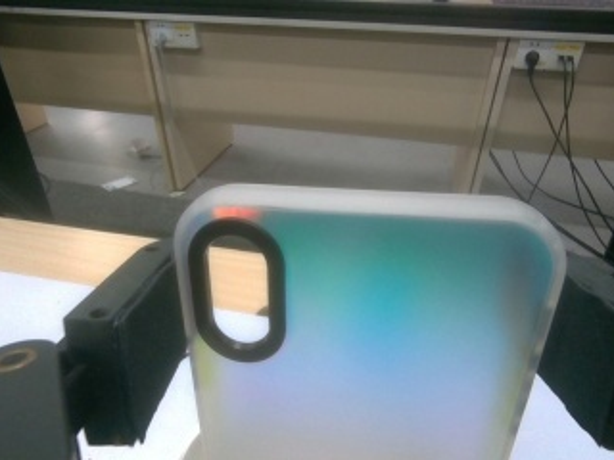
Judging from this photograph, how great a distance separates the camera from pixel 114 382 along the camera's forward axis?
0.231 ft

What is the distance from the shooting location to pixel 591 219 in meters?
1.599

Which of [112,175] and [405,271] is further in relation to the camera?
[112,175]

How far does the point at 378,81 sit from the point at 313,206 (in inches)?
55.33

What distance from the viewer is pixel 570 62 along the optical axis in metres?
1.189

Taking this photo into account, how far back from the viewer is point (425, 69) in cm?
131.6

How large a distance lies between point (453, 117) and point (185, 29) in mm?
943

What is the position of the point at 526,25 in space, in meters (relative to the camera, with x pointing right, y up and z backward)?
(0.547, 0.510, -1.027)

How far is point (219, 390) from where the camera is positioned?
8.6 cm

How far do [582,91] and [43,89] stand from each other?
1910 mm

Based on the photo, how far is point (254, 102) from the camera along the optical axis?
150.0 cm

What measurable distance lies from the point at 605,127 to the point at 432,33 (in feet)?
2.011

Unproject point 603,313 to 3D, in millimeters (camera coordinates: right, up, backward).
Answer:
(53, -15, -74)

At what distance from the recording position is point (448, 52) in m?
1.272

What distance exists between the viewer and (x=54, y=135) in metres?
2.293

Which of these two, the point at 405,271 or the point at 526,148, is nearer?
the point at 405,271

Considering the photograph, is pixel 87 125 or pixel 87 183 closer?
pixel 87 183

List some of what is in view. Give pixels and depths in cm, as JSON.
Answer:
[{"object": "wall socket", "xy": [549, 54], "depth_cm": 119.1}]
